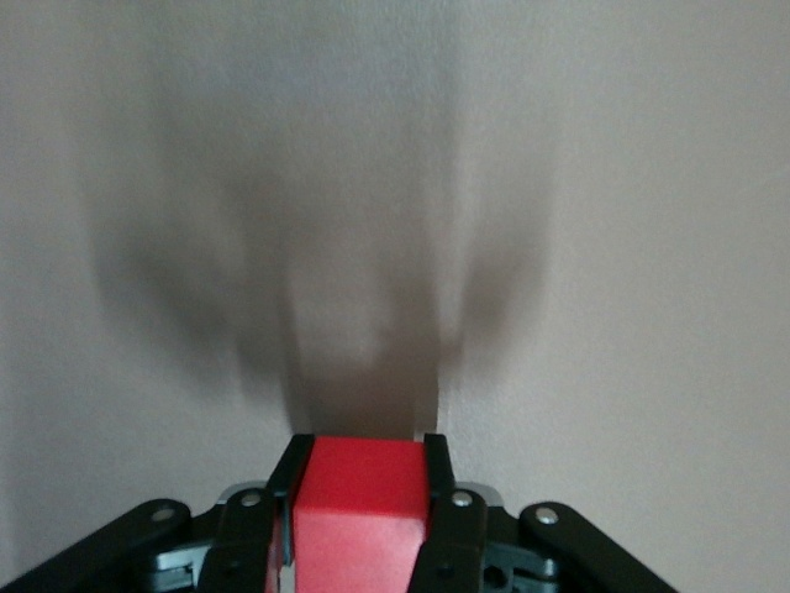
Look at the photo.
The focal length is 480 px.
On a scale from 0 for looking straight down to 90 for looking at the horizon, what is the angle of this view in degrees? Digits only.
14
